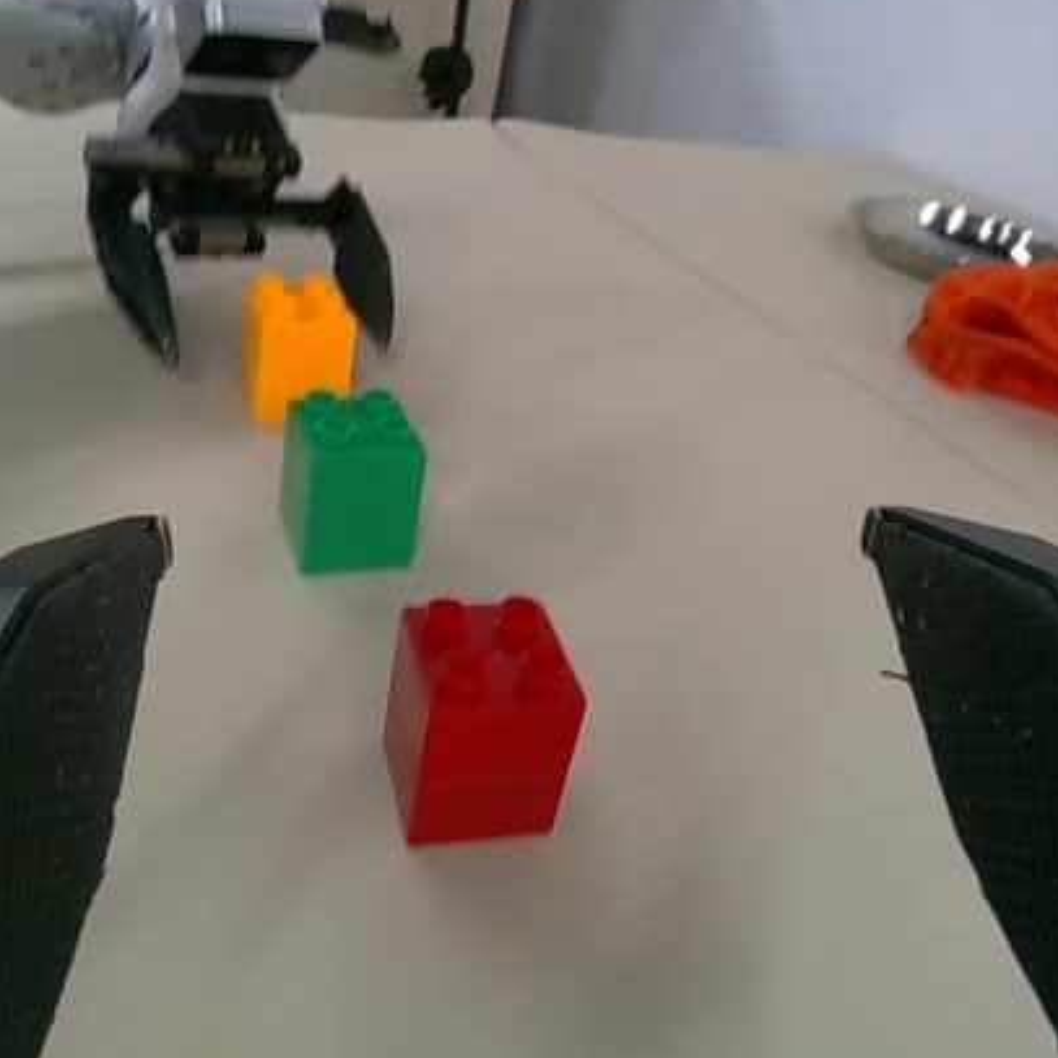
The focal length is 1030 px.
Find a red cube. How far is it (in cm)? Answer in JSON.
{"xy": [484, 710], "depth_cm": 19.2}
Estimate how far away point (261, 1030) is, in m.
0.17
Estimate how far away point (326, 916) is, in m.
0.19
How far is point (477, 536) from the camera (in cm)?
30.8
